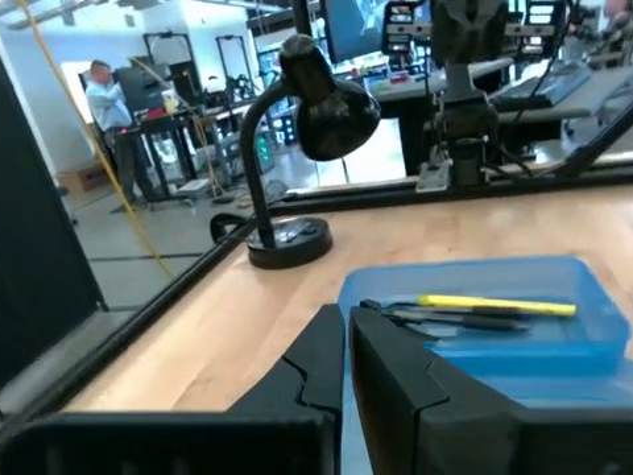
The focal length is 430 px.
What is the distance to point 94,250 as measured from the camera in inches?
141.06

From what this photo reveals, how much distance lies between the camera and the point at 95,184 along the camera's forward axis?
493.9cm

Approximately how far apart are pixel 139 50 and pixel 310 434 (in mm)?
5407

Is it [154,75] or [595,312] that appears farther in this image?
[154,75]

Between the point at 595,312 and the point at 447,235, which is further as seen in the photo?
the point at 447,235

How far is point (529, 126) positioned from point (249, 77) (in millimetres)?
4160

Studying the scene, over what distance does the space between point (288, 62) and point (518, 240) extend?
35.8 cm

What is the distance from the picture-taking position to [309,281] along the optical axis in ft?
1.763

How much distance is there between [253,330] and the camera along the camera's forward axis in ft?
1.491

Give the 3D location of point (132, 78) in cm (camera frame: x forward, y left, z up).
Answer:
(394.1, 172.8, 149.1)

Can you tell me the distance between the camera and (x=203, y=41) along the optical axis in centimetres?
463.3

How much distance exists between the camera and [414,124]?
1.087m

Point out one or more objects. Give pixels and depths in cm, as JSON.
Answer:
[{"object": "person", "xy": [108, 106], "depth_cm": 389.3}]

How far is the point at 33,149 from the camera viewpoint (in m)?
2.190

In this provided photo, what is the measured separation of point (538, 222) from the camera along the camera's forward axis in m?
0.570

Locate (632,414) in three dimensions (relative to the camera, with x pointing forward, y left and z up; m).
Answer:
(0.037, -0.027, -0.015)

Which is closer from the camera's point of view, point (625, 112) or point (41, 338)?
point (625, 112)

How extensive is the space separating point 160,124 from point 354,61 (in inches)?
134.04
